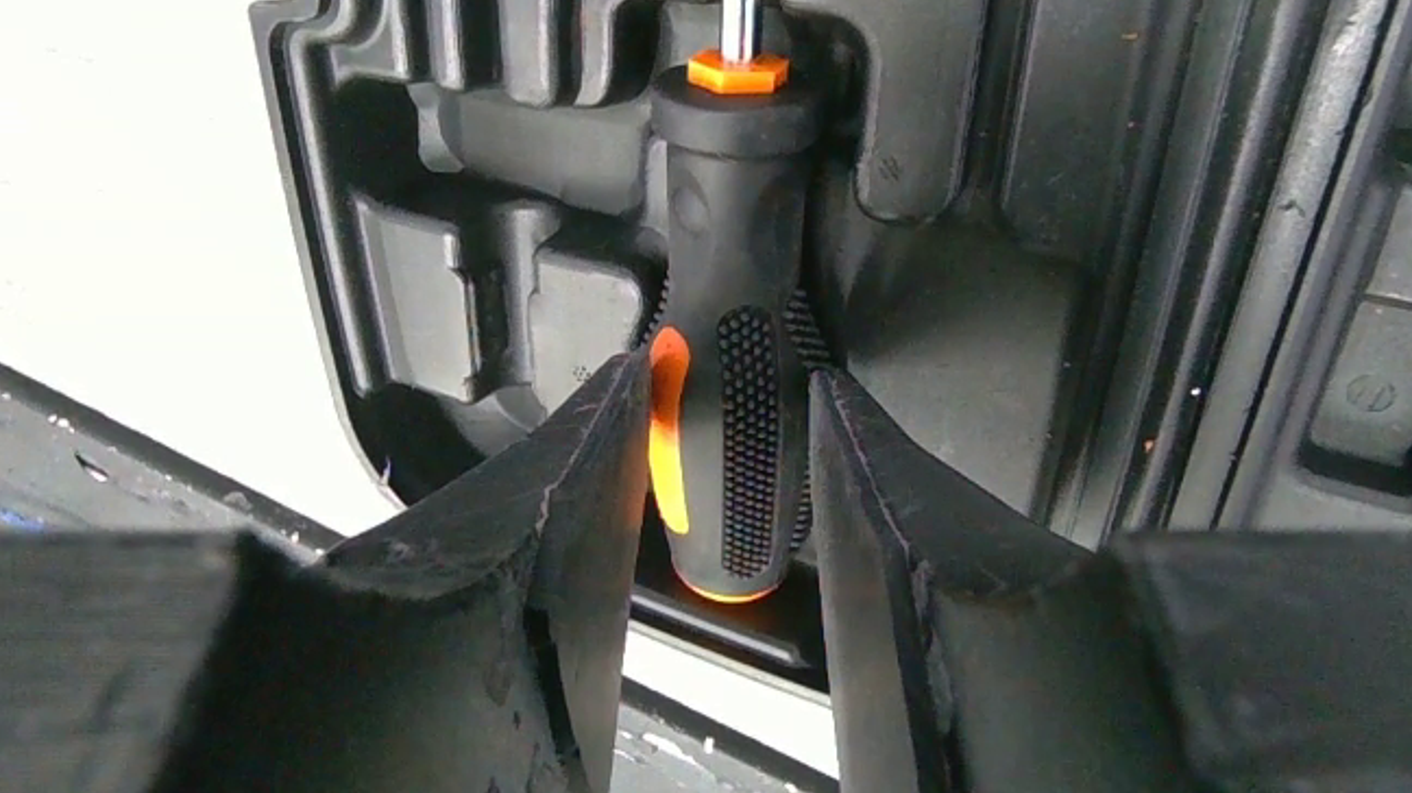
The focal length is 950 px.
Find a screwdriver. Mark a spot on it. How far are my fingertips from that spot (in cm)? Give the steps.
Where the fingertips would meet: at (726, 382), depth ≈ 14.9 cm
Screwdriver: at (731, 103), depth ≈ 12.6 cm
Ahead = object depth - fingertip depth = 12.6 - 14.9 = -2.3 cm
Right of the fingertips ≈ 0.1 cm
Down from the fingertips ≈ -4.0 cm
Distance = √(ahead² + right² + down²) = √((-2.3)² + 0.1² + (-4.0)²) = 4.6 cm
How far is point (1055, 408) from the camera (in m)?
0.131
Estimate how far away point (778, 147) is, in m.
0.127
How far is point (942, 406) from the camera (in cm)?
14.4
